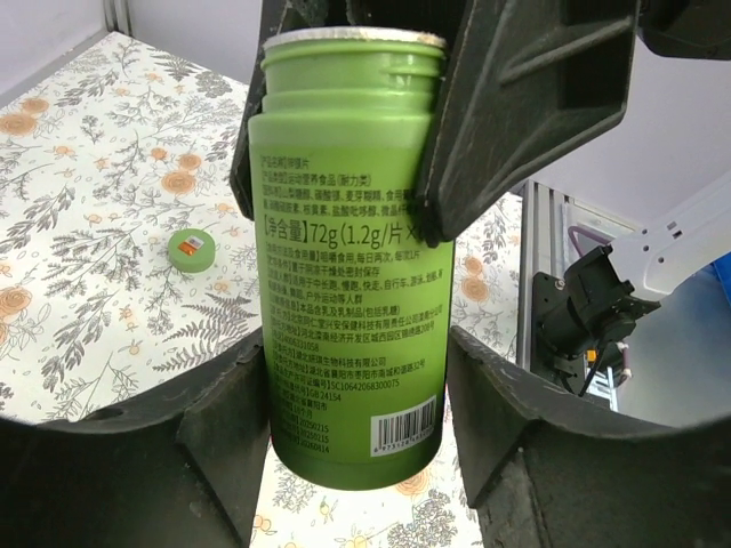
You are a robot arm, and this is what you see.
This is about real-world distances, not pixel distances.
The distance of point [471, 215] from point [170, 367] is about 408 millimeters.
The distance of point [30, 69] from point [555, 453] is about 780 millimeters.
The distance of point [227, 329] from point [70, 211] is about 226 millimeters.
